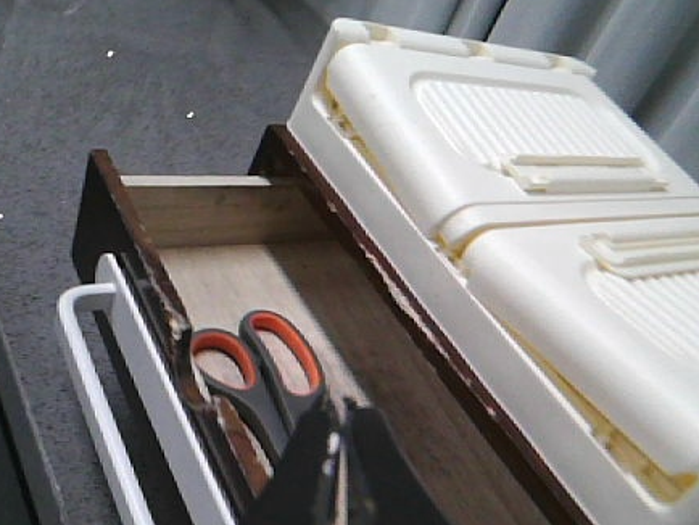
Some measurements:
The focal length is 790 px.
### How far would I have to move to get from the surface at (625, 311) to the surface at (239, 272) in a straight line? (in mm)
It's about 246 mm.

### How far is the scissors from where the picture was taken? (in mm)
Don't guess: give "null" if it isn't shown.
Somewhere near 424 mm.

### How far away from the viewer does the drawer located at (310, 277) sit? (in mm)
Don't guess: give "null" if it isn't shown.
The drawer located at (310, 277) sits about 515 mm away.

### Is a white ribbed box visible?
Yes.

